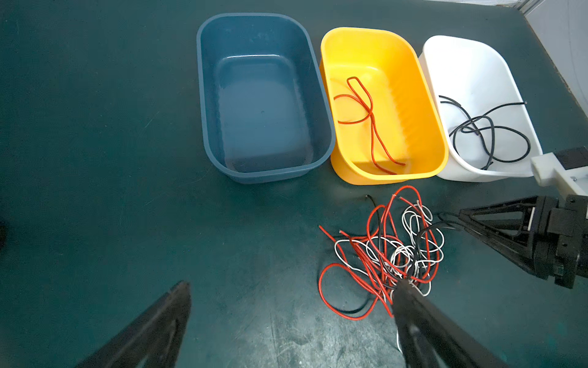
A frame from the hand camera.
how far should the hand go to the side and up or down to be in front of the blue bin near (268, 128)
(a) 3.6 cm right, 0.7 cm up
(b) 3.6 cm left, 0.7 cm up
b
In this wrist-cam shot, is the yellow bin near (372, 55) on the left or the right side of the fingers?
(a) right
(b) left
a
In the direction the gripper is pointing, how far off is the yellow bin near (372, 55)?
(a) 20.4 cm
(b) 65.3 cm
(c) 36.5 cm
c
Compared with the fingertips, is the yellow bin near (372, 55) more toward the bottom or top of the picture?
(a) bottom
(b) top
b
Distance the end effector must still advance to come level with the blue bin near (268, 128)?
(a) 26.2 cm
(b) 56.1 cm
a
